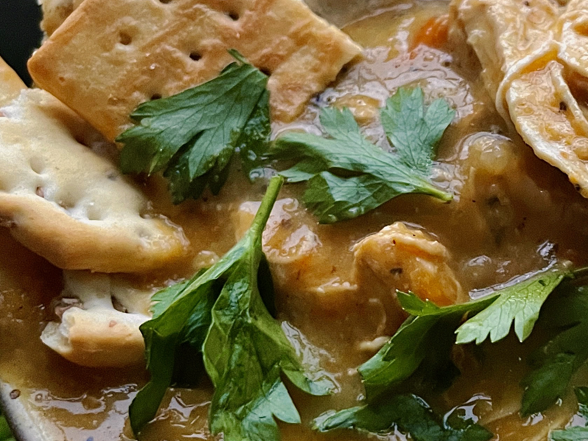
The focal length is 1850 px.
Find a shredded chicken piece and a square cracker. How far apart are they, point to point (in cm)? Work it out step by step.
Shredded chicken piece: pixel (562, 73), depth ≈ 24.2 cm
Square cracker: pixel (184, 32), depth ≈ 25.5 cm
Difference across the image ≈ 5.2 cm
Depth difference = 25.5 - 24.2 = 1.3 cm
Distance = sqrt(difference across the image^2 + depth difference^2) = sqrt(5.2^2 + 1.3^2) = 5.4 cm
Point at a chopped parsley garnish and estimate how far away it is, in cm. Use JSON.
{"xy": [229, 350], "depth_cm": 22.7}
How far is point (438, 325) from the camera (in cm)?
22.7
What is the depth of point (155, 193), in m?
0.250
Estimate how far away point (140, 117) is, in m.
0.248
